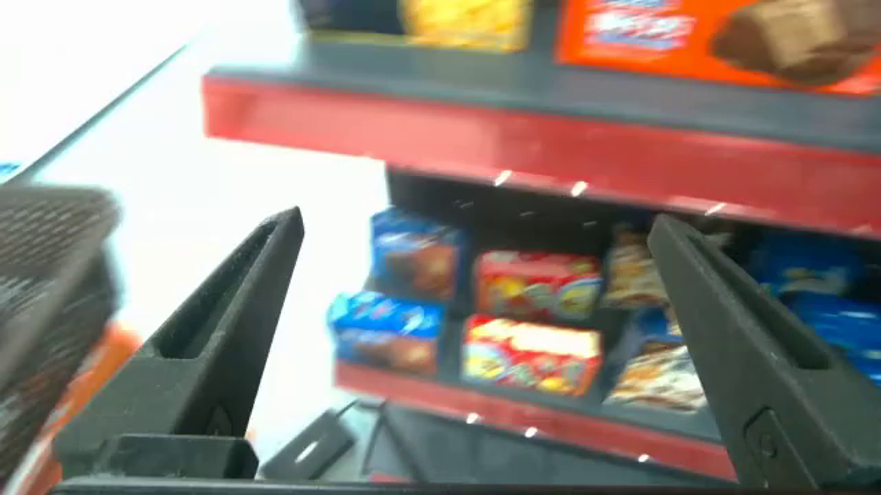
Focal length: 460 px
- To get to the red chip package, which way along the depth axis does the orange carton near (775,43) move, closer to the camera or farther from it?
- farther
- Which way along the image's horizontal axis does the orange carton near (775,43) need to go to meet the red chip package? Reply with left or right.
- left
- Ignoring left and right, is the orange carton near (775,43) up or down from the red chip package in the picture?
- up
